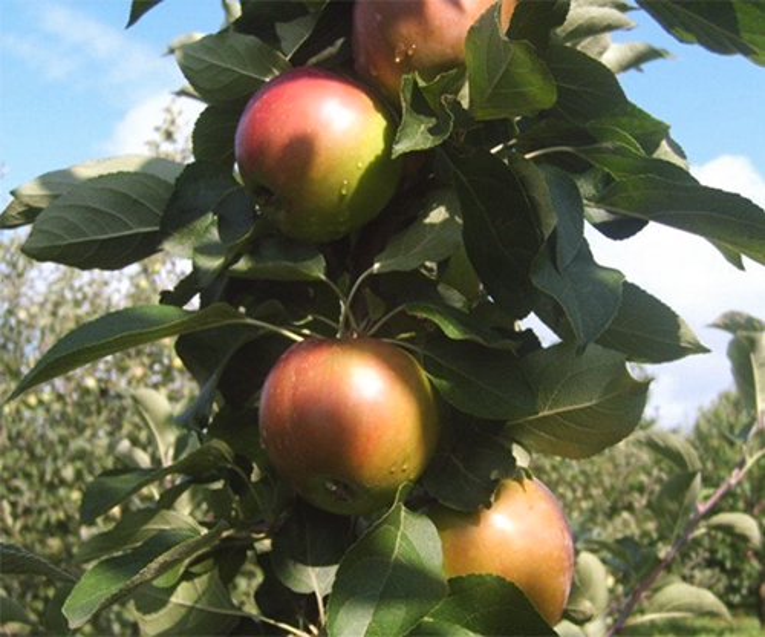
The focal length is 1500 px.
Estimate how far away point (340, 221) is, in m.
0.630
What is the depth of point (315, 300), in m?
0.671
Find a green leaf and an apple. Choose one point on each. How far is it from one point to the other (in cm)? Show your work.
Green leaf: at (123, 337), depth ~ 58.7 cm
Apple: at (348, 421), depth ~ 59.8 cm
Difference across the image ~ 9.4 cm
Depth difference = 59.8 - 58.7 = 1.1 cm
Total distance = sqrt(difference across the image**2 + depth difference**2) = sqrt(9.4**2 + 1.1**2) = 9.5 cm
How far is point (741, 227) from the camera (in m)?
0.618
